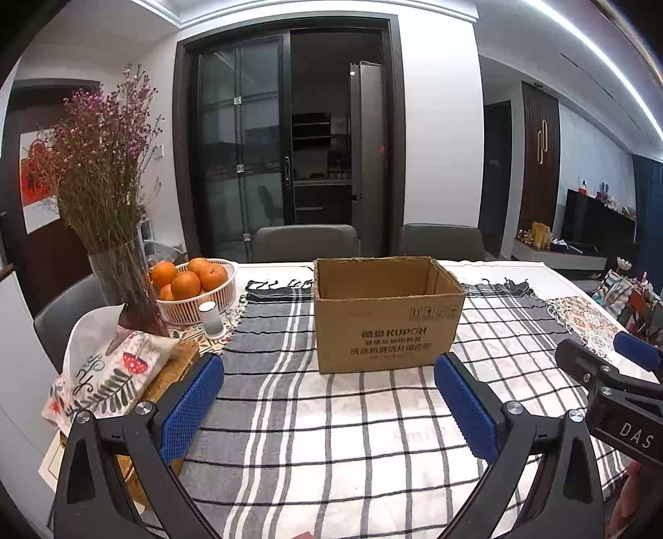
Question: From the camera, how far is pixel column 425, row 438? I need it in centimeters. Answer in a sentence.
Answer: The distance between the lens and pixel column 425, row 438 is 29.0 cm.

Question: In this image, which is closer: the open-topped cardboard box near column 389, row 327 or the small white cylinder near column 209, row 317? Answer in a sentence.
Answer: Comparing how far the open-topped cardboard box near column 389, row 327 and the small white cylinder near column 209, row 317 are from the camera, the nearer is the open-topped cardboard box.

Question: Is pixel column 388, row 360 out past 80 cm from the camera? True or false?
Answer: False.

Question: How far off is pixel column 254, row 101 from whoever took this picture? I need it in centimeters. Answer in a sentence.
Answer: Pixel column 254, row 101 has a depth from the camera of 134.9 cm.

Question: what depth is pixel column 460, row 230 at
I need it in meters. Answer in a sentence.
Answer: Pixel column 460, row 230 lies at roughly 0.903 m from the camera.

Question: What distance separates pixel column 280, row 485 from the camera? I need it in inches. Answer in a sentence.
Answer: The camera sees pixel column 280, row 485 at a depth of 9.3 in.

